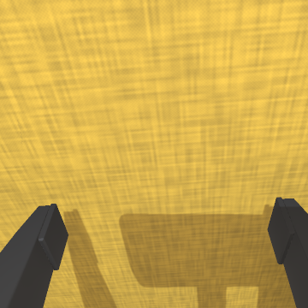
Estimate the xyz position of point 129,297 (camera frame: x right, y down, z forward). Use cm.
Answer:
(-1.3, 8.0, 17.3)

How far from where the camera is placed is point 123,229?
132 millimetres

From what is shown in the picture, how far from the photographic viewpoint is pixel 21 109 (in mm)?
94

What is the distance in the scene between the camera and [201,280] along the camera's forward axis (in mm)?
162

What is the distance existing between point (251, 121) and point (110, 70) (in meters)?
0.04

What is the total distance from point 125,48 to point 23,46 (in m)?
0.03

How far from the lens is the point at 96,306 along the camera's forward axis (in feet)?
0.59

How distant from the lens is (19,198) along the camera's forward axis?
12.0cm

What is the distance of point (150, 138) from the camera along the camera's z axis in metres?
0.10

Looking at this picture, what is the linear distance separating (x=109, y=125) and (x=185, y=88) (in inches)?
1.05

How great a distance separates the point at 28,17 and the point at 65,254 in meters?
0.10

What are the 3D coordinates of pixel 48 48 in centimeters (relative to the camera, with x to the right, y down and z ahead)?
(-2.7, -2.8, 8.2)

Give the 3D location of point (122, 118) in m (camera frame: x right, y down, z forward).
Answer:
(-0.009, -0.011, 0.096)

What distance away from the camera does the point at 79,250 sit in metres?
0.14

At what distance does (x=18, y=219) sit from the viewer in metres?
0.13

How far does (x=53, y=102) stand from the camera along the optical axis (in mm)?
93
